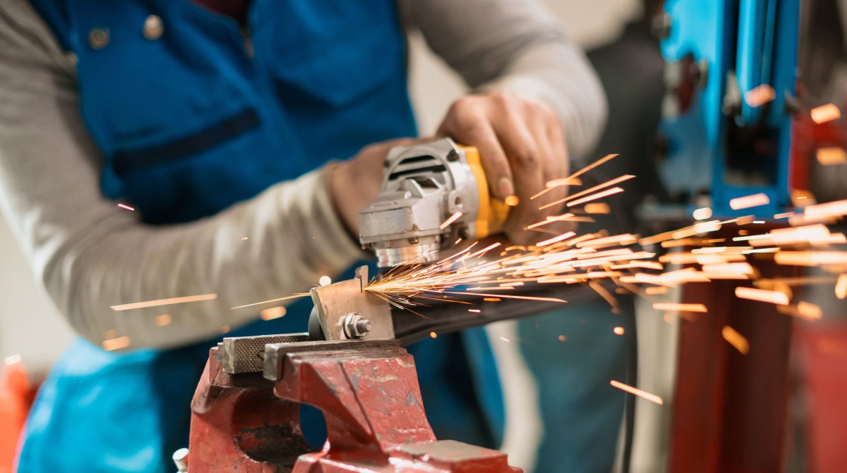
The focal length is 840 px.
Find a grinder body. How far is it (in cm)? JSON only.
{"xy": [428, 204], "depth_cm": 65.5}
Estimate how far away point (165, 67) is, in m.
0.86
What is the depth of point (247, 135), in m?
0.89
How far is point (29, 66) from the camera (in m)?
0.82
